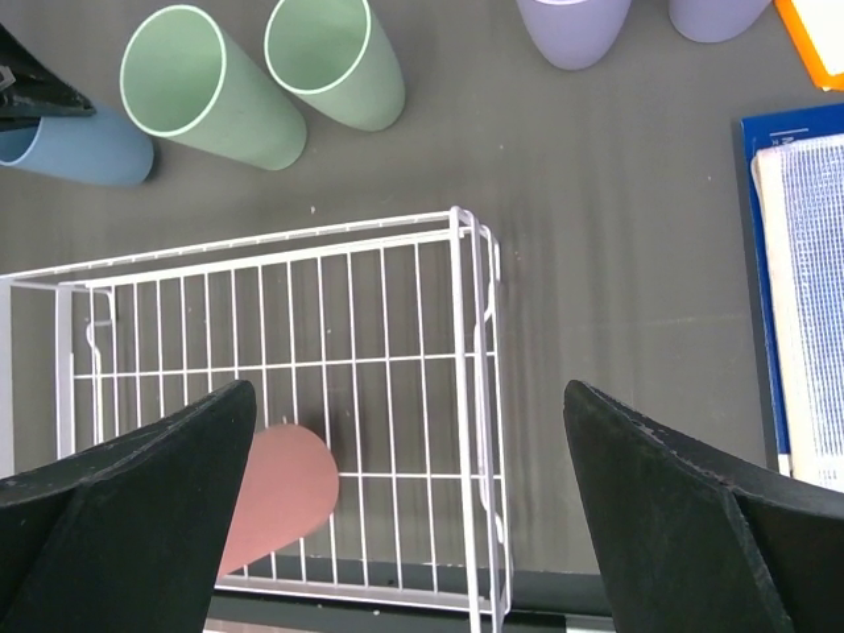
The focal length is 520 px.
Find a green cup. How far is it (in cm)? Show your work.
Position in the image: (191, 89)
Edges: (170, 138), (251, 59)
Size in pixels = sqrt((251 - 170)^2 + (138 - 59)^2) = 113 px
Actual size ≈ 7.9 cm
Depth = focal length * actual size / size in pixels = 520 * 7.9 / 113 = 36.4 cm
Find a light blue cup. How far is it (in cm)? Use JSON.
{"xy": [98, 150], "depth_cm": 42.4}
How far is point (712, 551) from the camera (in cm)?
7.5
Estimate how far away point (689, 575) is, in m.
0.081
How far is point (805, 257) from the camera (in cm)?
32.4
